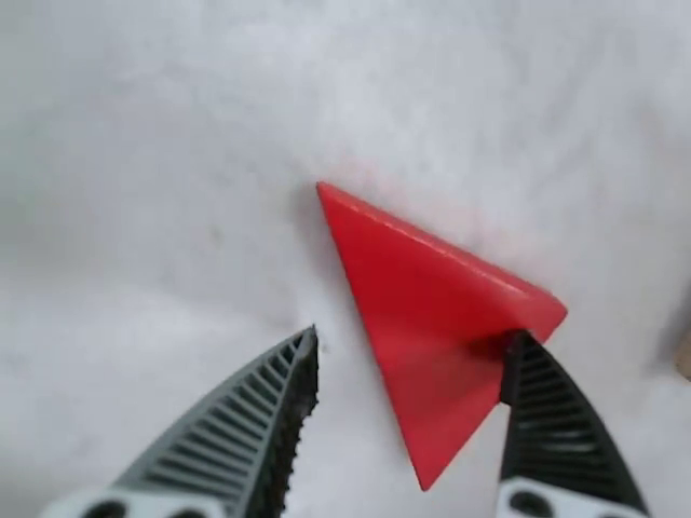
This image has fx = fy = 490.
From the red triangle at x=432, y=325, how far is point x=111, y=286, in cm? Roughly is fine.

My estimate is 8 centimetres.

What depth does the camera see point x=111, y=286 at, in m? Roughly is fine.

That's 0.12 metres.

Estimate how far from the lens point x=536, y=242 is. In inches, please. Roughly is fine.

Roughly 5 inches from the viewpoint.

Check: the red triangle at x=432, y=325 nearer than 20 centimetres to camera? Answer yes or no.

yes

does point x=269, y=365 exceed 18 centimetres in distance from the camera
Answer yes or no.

no

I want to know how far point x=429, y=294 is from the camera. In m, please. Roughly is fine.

0.12 metres, roughly.

